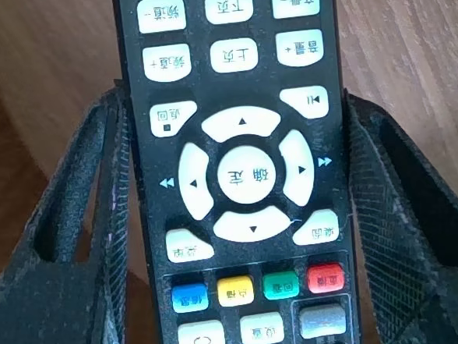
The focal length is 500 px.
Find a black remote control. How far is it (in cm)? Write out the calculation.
Location: (230, 69)
Edge pixels: (134, 123), (341, 105)
Size in pixels = √((341 - 134)² + (123 - 105)²) = 208 px
Physical size ≈ 4.5 cm
Distance from the camera = focal length × physical size / size in pixels = 500 × 4.5 / 208 = 10.8 cm
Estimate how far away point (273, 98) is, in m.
0.108
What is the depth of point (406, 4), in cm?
17.5
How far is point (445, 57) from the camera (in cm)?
18.1
